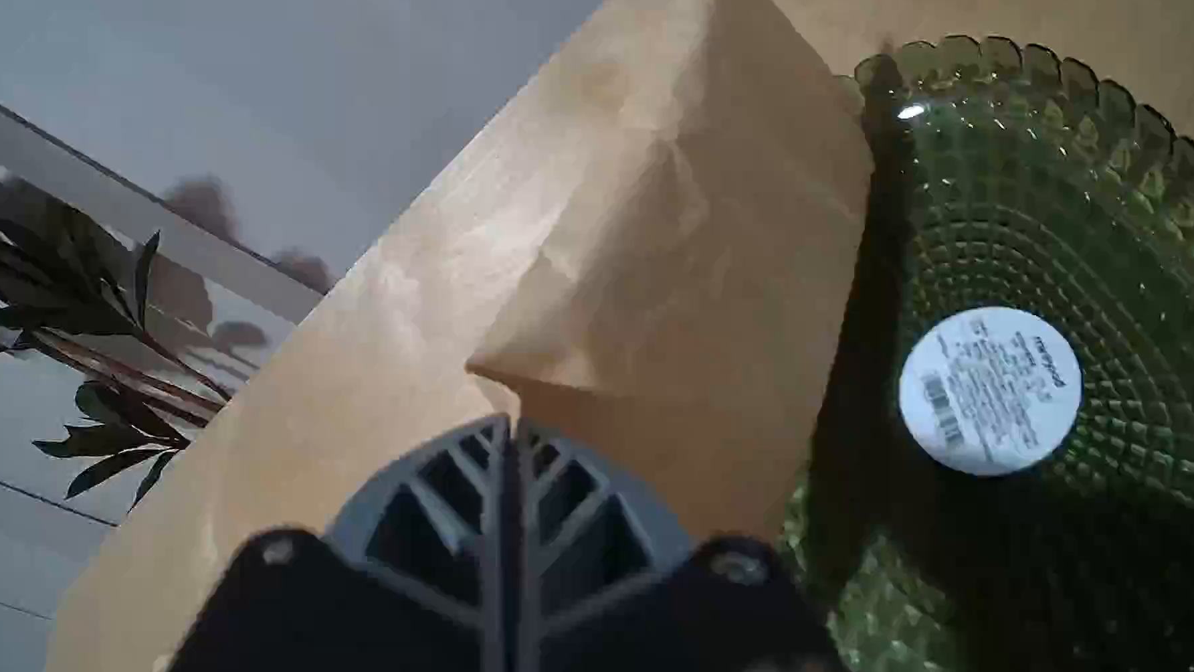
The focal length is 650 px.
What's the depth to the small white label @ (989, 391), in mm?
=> Its depth is about 153 mm.
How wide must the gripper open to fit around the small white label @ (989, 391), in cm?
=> Close to 4.5 cm.
